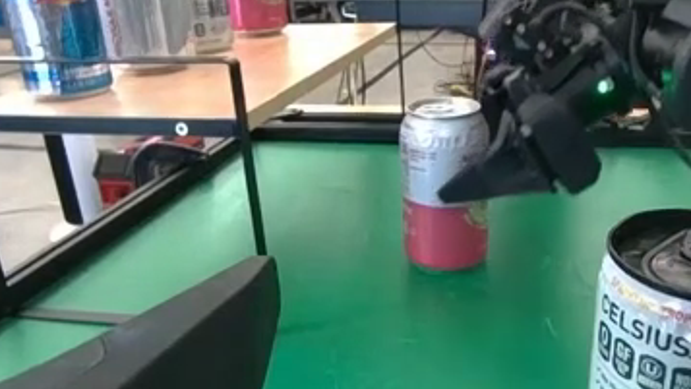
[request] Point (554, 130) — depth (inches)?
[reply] 14 inches
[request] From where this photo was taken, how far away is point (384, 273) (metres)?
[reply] 0.48 metres
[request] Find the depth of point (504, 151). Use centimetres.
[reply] 40 centimetres
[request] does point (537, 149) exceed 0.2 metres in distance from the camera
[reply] yes
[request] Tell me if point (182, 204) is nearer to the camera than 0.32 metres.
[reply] no
